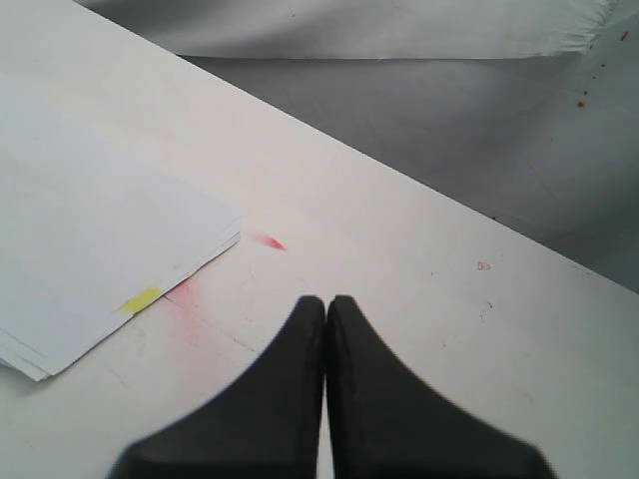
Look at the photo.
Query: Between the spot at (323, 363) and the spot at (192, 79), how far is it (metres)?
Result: about 0.654 metres
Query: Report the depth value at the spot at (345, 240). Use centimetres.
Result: about 49.0 centimetres
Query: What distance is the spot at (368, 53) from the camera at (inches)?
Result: about 34.6 inches
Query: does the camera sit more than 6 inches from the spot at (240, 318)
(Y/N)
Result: Y
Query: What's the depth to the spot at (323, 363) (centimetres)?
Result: about 10.1 centimetres
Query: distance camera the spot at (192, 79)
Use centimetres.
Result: about 68.9 centimetres
